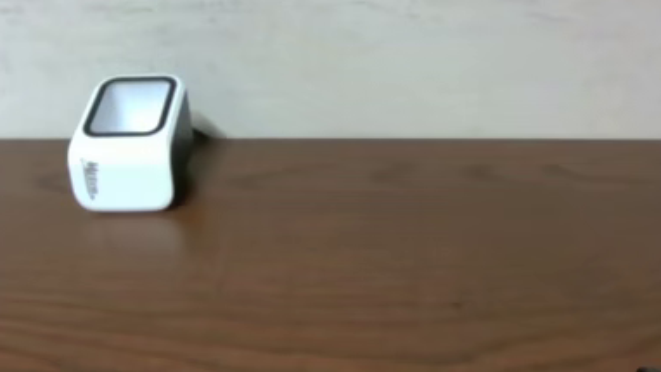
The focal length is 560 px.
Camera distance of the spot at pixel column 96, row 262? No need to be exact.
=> I'd estimate 43 centimeters.
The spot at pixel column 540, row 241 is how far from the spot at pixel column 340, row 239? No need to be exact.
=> Somewhere around 16 centimeters.
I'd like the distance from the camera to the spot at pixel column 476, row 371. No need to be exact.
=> Looks like 32 centimeters.
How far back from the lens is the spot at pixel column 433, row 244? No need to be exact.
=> Maybe 43 centimeters.
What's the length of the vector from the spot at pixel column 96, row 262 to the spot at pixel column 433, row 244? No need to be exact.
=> Around 26 centimeters, point to point.
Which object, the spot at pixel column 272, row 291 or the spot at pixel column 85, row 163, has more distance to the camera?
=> The spot at pixel column 85, row 163 is further.
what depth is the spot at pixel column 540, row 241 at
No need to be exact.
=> Roughly 43 centimeters.
